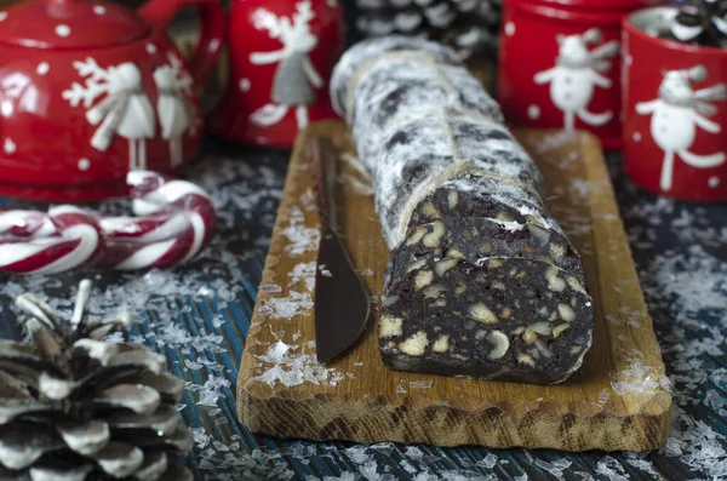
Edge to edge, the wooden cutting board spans 14.3 cm.
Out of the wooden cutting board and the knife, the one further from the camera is the knife.
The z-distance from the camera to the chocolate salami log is 54.0 cm.
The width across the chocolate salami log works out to 5.9 cm.
